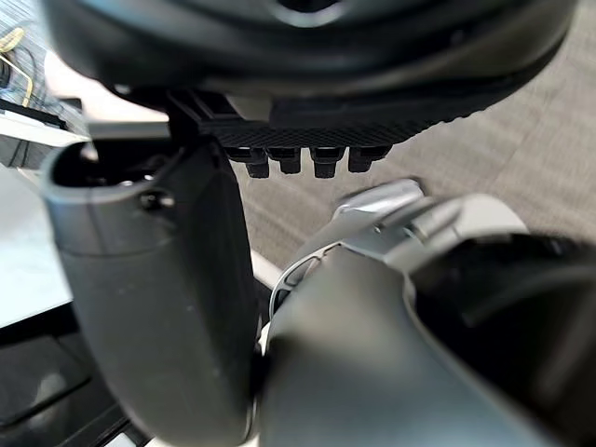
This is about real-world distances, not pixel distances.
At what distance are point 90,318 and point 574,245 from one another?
12.2 centimetres

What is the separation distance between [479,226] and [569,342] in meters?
0.079

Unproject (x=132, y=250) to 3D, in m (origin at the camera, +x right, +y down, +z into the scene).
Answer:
(-0.026, 0.004, 0.043)

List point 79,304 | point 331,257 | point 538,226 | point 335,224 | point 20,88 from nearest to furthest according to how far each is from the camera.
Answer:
point 79,304
point 331,257
point 335,224
point 538,226
point 20,88

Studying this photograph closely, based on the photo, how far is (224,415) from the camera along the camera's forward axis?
0.063 m

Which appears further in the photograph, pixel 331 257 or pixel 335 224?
pixel 335 224

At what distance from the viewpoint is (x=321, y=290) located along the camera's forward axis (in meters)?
0.078

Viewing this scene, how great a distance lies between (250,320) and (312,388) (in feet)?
0.066

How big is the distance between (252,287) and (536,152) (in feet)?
2.204

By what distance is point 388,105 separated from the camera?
0.056 meters

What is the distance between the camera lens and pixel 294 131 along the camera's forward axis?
0.068 meters

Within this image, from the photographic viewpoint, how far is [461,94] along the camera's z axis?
0.055 meters

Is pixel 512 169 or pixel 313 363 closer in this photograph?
pixel 313 363

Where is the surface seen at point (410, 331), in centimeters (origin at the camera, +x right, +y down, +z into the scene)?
(2.4, 2.3, 6.4)

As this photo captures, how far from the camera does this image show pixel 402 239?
0.090 meters

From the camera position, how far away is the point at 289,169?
129 millimetres

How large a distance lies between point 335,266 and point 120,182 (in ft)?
0.186

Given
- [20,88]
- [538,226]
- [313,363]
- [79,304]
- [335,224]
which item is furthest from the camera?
[20,88]

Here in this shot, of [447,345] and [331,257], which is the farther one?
[331,257]

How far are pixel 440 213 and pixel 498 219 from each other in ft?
0.234

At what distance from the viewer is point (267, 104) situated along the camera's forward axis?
2.21 inches

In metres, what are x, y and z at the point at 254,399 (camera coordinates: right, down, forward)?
(-0.012, 0.043, 0.071)

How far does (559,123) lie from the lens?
525 mm
